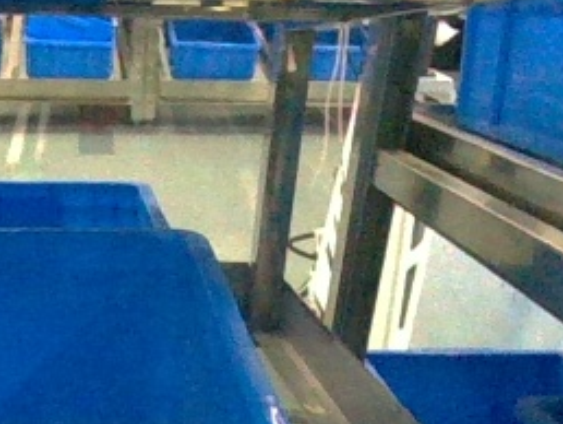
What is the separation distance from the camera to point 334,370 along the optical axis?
895mm

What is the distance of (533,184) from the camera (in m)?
0.800

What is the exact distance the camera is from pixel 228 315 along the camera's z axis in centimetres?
51.6

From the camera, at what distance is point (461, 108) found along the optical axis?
1.210 meters

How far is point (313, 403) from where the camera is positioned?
34.71 inches

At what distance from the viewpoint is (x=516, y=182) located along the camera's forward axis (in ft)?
2.732

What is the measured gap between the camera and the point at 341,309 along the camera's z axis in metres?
1.124

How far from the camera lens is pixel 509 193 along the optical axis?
842 millimetres

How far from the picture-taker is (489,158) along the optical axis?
901 mm
